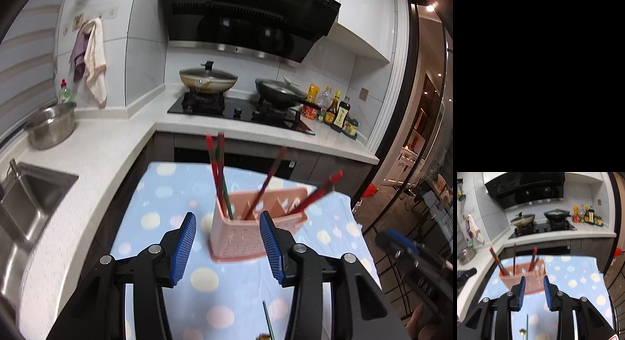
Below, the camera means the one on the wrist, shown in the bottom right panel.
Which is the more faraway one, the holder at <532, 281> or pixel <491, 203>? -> Pixel <491, 203>
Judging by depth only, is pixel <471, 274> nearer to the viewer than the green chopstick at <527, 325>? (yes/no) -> Yes
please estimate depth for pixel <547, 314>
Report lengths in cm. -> 25.5 centimeters
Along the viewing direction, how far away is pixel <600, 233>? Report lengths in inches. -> 25.3 inches
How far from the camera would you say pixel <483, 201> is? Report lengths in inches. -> 21.8 inches
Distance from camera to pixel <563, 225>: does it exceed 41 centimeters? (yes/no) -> Yes
